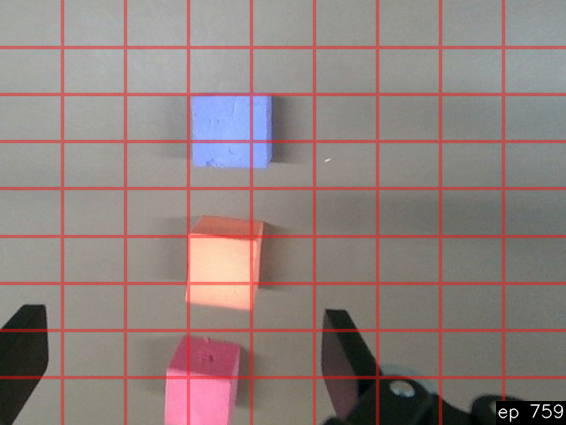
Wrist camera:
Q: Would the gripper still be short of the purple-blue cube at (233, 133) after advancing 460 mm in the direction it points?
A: no
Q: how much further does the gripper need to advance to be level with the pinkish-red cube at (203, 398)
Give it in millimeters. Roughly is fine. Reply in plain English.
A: 237 mm or so.
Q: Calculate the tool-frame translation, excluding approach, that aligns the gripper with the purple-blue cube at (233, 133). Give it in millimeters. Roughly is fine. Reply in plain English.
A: Move 25 mm right and 64 mm up to align with the purple-blue cube at (233, 133).
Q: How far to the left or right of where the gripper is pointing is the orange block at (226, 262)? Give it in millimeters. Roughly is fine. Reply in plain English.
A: Estimate: 19 mm right.
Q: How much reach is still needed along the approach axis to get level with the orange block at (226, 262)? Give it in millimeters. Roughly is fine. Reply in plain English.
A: Still 204 mm.
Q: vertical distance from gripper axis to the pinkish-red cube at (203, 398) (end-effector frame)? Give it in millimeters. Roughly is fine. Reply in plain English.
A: Looks like 174 mm down.
